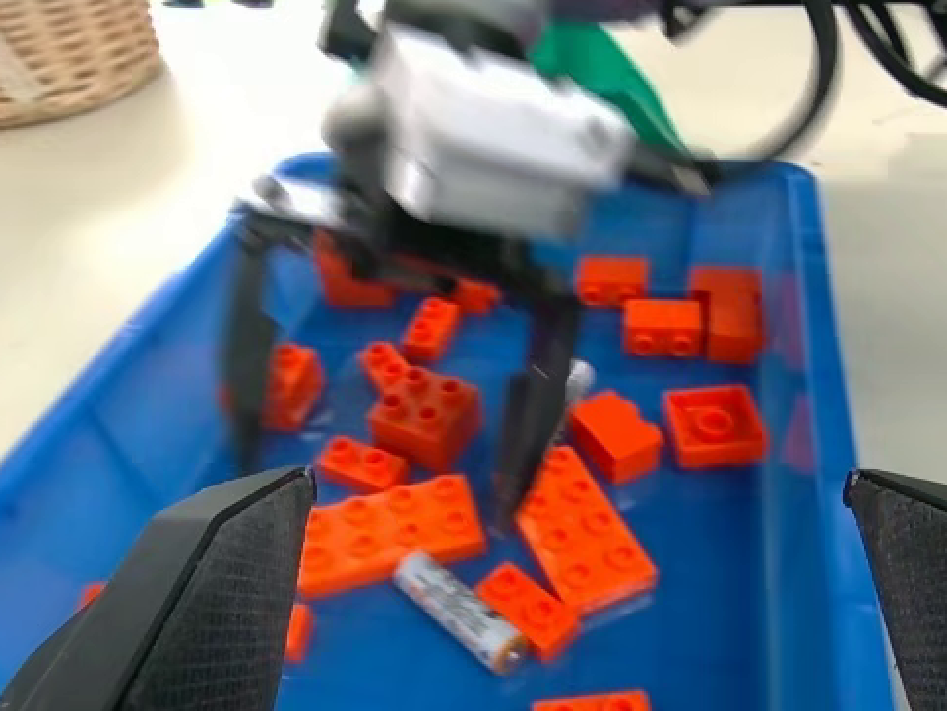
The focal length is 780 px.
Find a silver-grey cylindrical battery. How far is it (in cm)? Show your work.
Pixel: (424, 580)
Opposite edges: (403, 560), (519, 664)
Apparent span = √((519 - 403)² + (664 - 560)²) = 156 px
Physical span ≈ 4.8 cm
Depth = focal length · physical span / apparent span = 780 · 4.8 / 156 = 24.0 cm
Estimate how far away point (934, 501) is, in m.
0.084
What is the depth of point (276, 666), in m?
0.086
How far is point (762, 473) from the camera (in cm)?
25.8
